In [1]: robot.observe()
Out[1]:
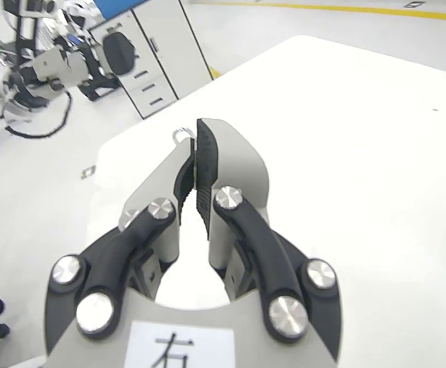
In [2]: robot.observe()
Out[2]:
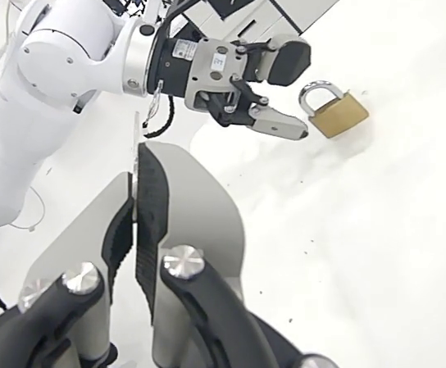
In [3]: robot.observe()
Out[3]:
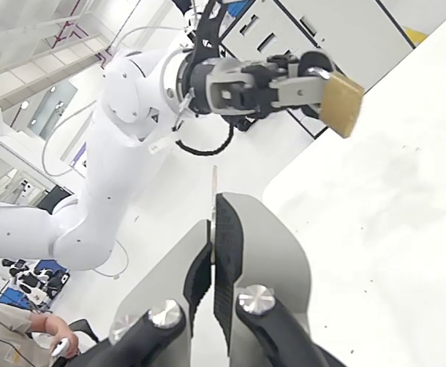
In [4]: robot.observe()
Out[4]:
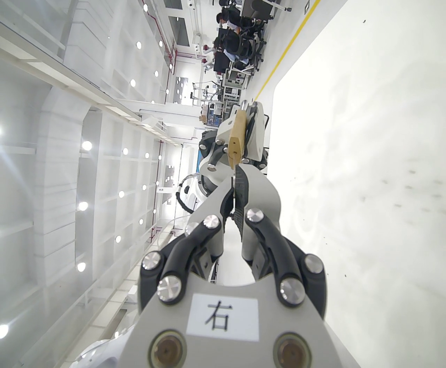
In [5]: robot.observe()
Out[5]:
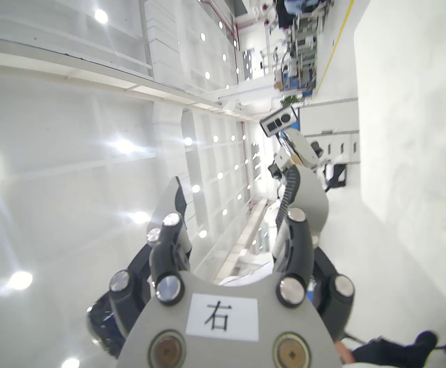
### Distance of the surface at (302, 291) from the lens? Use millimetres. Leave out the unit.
54

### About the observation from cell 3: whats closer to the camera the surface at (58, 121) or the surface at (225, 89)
surface at (225, 89)

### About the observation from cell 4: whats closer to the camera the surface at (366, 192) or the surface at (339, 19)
surface at (366, 192)

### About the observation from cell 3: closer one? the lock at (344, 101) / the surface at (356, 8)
lock at (344, 101)

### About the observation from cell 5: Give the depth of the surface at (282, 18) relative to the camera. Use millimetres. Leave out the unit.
3513

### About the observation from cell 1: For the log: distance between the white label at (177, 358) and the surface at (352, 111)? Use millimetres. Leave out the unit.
386

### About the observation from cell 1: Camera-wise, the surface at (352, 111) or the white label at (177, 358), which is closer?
white label at (177, 358)

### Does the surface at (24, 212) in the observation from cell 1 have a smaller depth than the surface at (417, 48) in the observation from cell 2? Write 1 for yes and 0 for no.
0

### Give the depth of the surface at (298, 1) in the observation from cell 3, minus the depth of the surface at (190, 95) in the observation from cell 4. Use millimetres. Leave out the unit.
-3949

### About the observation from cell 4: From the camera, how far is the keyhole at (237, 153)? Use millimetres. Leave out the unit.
161

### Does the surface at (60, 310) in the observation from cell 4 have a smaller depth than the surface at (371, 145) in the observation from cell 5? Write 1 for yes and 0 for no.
0

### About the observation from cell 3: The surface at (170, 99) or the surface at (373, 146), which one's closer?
surface at (170, 99)

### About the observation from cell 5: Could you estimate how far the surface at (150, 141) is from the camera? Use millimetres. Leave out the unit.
3255

